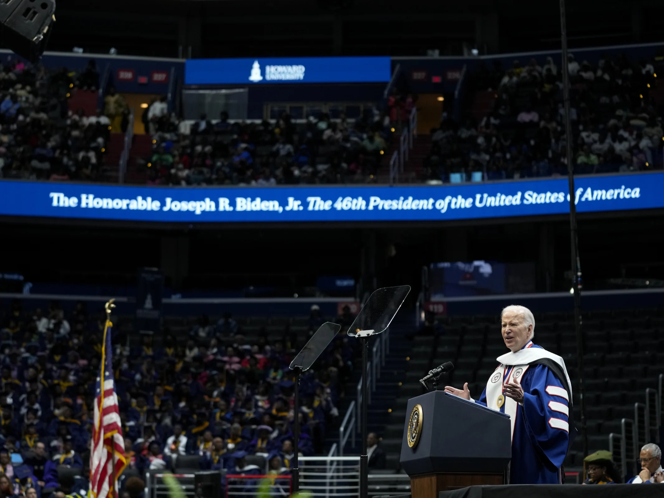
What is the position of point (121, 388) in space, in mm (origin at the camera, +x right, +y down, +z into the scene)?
(-3655, 2431, 18541)

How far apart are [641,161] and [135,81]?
13.3 m

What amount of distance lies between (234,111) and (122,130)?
2.84 metres

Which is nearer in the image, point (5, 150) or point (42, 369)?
point (42, 369)

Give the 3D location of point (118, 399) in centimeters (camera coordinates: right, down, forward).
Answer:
(-358, 252, 1787)

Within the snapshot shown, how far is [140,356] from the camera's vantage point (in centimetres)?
2023

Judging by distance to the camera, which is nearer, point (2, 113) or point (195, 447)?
point (195, 447)

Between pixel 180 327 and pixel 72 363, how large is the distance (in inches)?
135

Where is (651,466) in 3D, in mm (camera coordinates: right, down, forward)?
(2523, 1719, 8379)

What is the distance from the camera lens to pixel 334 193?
22.9m

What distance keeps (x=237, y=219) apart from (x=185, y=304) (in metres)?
2.42

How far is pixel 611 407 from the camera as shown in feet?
54.0

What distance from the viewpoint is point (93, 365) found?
64.0ft

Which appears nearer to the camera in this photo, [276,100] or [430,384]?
[430,384]

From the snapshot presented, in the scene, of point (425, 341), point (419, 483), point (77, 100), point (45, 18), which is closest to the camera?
point (419, 483)

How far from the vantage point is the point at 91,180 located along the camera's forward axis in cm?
2292

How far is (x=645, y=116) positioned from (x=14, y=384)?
549 inches

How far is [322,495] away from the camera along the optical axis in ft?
47.3

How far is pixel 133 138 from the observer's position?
25773 millimetres

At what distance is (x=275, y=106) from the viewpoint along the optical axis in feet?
90.1

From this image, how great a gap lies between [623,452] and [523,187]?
8.35 m

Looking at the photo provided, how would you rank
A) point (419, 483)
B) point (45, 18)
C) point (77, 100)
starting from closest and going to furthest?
point (419, 483) < point (45, 18) < point (77, 100)

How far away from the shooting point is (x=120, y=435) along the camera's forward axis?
11.8 meters
